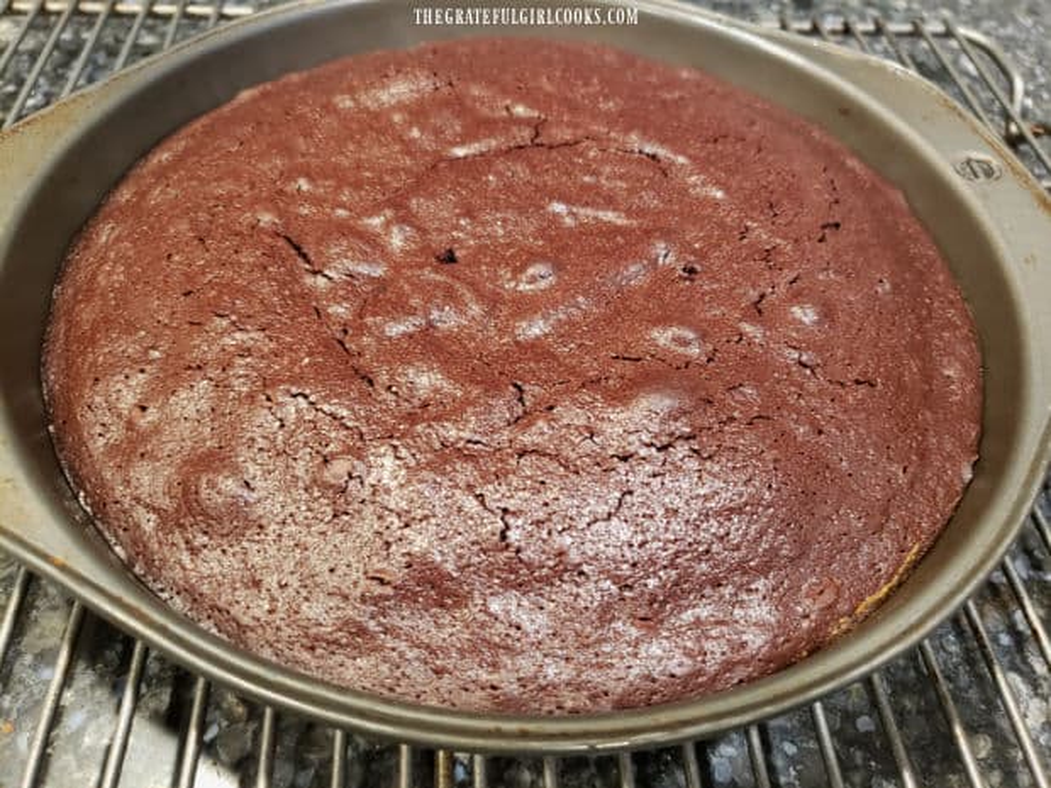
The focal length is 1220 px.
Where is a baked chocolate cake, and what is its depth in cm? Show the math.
Pixel: (512, 378)
Edge pixels: (51, 351), (973, 405)
Apparent size = √((973 − 51)² + (405 − 351)²) = 924 px
Actual size ≈ 22.3 cm
Distance from the camera = focal length × actual size ÷ apparent size = 1220 × 22.3 ÷ 924 = 29.4 cm
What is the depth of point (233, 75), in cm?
36.6
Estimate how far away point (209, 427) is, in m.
0.286
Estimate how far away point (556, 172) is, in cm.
33.5
